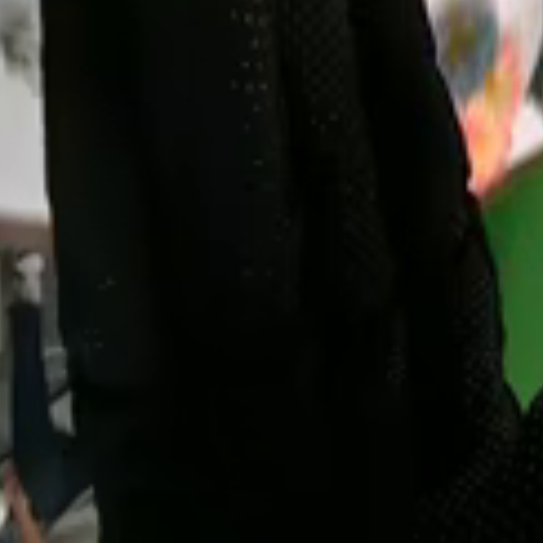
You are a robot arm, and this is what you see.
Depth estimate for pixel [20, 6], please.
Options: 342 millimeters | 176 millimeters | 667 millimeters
176 millimeters

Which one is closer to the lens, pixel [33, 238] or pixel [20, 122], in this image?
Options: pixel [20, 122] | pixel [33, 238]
pixel [20, 122]

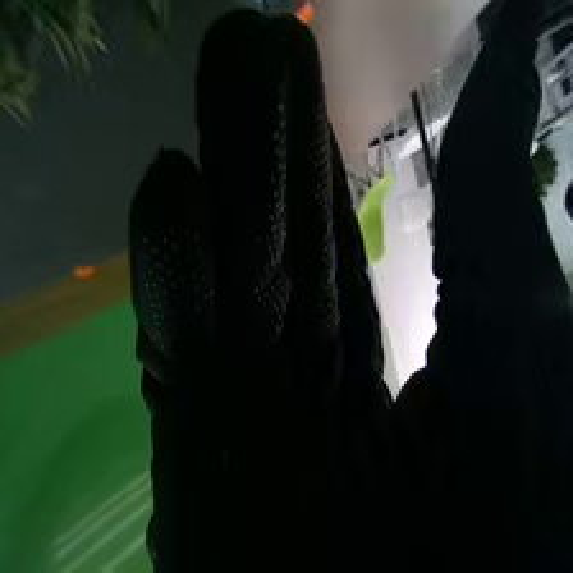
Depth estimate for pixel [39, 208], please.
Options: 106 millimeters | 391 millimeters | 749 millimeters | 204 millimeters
204 millimeters

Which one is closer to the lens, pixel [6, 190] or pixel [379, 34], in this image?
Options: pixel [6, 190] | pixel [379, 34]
pixel [6, 190]

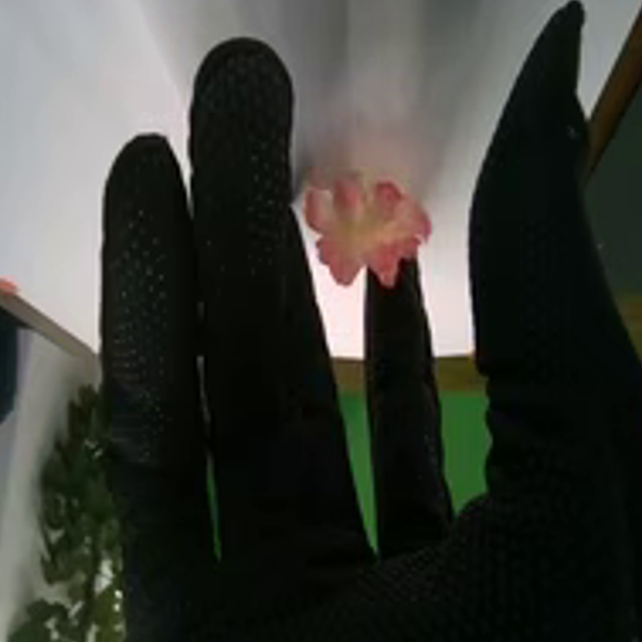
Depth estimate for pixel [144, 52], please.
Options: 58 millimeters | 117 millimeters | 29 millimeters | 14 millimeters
117 millimeters

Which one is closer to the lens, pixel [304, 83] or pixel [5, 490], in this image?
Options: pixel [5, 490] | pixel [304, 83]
pixel [304, 83]

